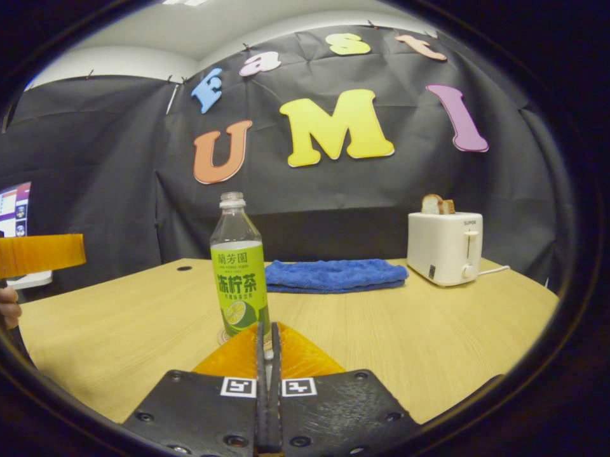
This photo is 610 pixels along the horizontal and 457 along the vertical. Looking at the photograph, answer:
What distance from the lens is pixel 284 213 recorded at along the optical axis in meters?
0.647

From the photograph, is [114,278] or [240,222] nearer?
[240,222]

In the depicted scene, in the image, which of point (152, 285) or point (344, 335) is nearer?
point (344, 335)

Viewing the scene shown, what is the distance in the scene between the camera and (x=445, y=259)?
1.072 feet

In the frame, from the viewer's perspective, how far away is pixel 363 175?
572 millimetres

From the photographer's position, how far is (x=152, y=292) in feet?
1.203

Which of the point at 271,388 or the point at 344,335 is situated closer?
the point at 271,388

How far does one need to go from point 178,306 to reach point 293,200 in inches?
18.56

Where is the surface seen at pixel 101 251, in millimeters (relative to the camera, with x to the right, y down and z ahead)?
(-937, 117, 597)

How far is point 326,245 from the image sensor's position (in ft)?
2.057

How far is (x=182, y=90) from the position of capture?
0.889 meters

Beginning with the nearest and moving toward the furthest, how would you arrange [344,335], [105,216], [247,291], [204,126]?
[247,291], [344,335], [105,216], [204,126]

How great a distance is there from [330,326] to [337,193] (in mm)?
436

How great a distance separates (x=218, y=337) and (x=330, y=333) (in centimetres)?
15.6

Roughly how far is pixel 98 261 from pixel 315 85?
1.323 metres

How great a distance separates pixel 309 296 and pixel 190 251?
65.1cm

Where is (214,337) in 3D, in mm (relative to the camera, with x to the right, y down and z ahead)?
(-119, 173, 226)

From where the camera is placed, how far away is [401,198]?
1.759 ft

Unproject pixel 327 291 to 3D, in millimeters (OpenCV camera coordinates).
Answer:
(50, 144, 401)

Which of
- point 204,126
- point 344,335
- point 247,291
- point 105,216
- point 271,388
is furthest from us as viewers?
point 204,126

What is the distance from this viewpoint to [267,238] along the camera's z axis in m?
0.676

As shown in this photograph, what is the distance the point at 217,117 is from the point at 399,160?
2.631 ft

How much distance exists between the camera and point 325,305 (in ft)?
1.120
